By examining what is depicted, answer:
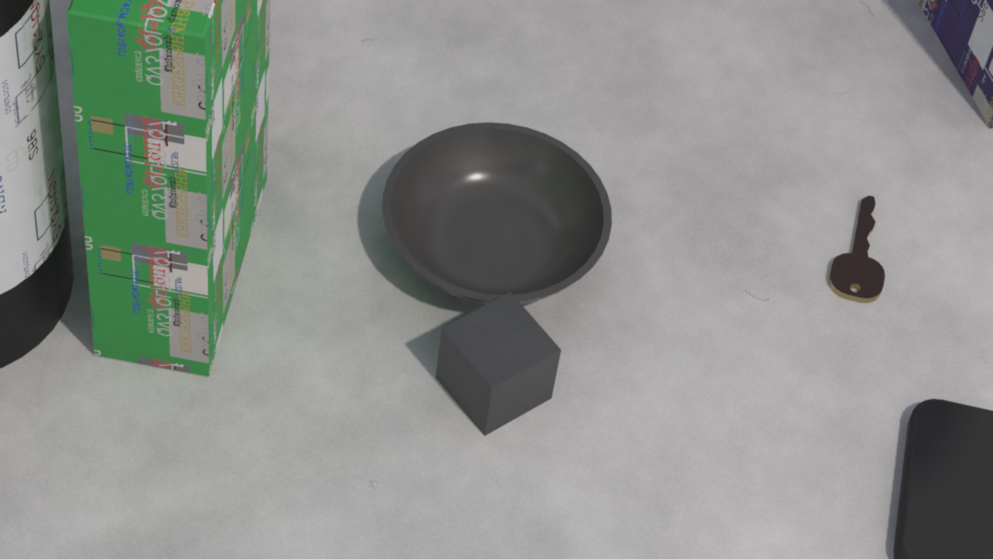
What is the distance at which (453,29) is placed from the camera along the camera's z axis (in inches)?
35.32

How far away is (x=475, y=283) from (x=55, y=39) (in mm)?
196

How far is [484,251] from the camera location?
2.709 ft

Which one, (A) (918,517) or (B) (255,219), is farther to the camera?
(B) (255,219)

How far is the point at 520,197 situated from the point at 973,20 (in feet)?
0.641

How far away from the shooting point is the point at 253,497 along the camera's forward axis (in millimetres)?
759

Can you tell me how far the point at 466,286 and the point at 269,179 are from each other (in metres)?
0.088

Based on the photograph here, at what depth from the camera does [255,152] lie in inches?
31.44

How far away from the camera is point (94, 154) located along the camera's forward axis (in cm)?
70.1

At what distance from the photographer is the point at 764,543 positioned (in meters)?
0.766

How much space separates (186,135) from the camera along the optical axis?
2.253ft

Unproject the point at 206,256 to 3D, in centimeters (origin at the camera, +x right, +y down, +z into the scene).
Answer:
(-9.3, -0.7, 73.2)

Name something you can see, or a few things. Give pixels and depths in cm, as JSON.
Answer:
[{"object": "box", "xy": [168, 167], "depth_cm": 70.0}, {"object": "bowl", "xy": [496, 212], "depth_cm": 83.7}]

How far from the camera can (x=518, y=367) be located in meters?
0.765

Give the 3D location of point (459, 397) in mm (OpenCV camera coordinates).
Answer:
(-13, 41, 785)

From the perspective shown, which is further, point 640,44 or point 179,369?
point 640,44

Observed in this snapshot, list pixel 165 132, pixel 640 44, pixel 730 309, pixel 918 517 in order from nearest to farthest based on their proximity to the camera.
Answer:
1. pixel 165 132
2. pixel 918 517
3. pixel 730 309
4. pixel 640 44

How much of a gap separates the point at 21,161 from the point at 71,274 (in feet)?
0.307
